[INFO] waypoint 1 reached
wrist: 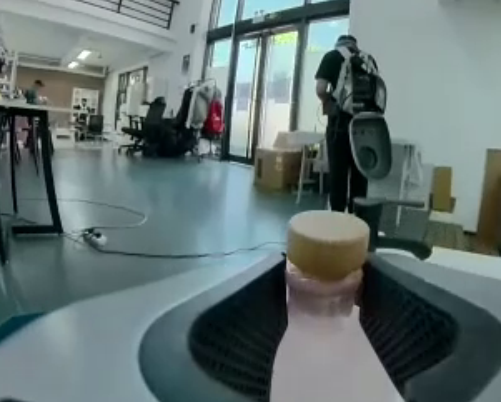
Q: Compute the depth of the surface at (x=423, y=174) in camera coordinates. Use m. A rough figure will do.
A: 2.1 m
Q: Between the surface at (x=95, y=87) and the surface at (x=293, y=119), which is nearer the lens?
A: the surface at (x=293, y=119)
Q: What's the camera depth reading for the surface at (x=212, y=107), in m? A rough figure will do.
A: 4.4 m
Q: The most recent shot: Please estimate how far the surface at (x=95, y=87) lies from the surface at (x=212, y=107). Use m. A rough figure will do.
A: 5.1 m
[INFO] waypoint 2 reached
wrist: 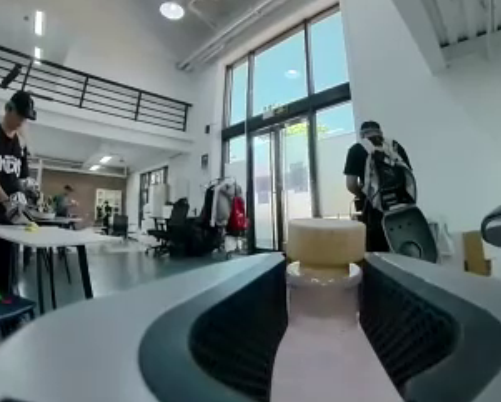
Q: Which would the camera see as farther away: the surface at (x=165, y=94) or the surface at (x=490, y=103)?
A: the surface at (x=165, y=94)
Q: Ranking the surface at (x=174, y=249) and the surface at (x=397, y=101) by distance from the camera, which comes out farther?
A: the surface at (x=174, y=249)
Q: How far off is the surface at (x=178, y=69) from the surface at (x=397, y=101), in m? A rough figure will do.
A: 5.7 m
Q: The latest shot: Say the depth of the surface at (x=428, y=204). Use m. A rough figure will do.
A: 2.3 m
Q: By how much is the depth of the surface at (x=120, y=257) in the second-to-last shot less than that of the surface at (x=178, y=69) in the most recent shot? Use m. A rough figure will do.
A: 4.7 m
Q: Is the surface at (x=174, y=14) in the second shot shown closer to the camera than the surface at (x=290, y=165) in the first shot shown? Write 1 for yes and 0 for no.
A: 0
